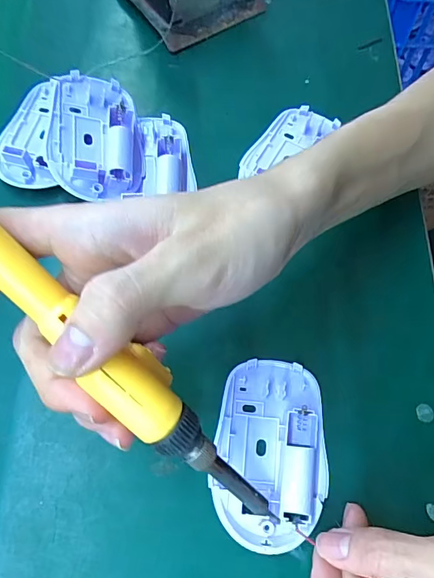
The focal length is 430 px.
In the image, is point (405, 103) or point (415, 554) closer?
point (415, 554)

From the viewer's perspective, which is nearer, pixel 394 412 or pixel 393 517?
pixel 393 517

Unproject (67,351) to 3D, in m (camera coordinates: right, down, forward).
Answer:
(-0.047, 0.020, 0.135)

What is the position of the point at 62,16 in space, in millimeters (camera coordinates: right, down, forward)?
(-126, -221, 370)

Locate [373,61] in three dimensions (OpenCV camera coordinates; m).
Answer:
(0.128, -0.185, 0.360)

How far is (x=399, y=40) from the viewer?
21.28 inches

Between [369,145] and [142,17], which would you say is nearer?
[369,145]

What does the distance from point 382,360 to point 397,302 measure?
38mm

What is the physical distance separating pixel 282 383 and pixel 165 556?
4.25 inches

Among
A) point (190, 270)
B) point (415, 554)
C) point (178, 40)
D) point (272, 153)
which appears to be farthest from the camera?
point (178, 40)

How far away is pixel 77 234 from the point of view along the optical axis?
0.154 meters

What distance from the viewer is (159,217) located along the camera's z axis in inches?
6.21

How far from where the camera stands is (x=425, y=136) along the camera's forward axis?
240mm

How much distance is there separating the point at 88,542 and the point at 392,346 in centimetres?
20.1

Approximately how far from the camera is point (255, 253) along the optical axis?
0.515 ft

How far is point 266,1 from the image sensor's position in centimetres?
37.2

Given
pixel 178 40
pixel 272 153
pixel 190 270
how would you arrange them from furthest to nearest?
1. pixel 178 40
2. pixel 272 153
3. pixel 190 270

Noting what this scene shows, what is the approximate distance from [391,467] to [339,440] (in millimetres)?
31

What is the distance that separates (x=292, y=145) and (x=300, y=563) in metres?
0.264

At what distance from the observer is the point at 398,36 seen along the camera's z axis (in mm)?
536

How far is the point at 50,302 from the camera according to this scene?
16.1 cm

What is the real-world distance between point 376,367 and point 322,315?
4.5cm

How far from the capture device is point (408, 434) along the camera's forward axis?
0.788ft
